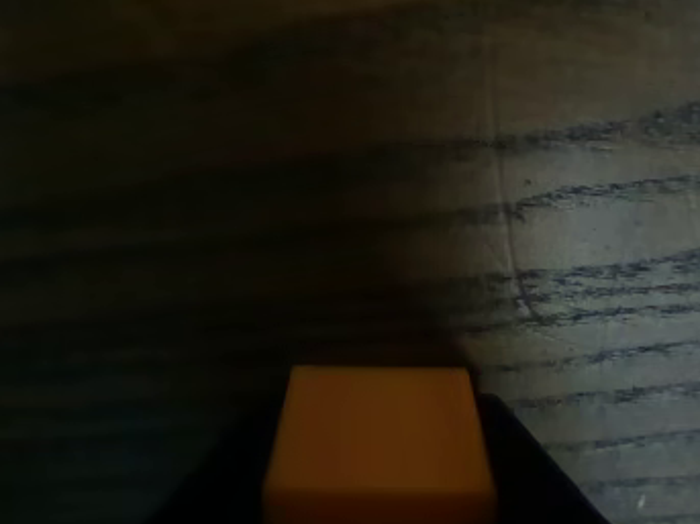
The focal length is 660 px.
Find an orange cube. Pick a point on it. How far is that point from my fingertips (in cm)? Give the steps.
Where the fingertips would meet: pixel (370, 433), depth ≈ 9.6 cm
Orange cube: pixel (376, 476), depth ≈ 7.0 cm
Ahead = object depth − fingertip depth = 7.0 − 9.6 = -2.6 cm
Right of the fingertips ≈ 0.1 cm
Down from the fingertips ≈ -0.5 cm
Straight-line distance = √(ahead² + right² + down²) = √((-2.6)² + 0.1² + (-0.5)²) = 2.6 cm
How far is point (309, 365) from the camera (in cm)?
9.6
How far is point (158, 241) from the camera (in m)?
0.091
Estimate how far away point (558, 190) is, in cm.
9.1
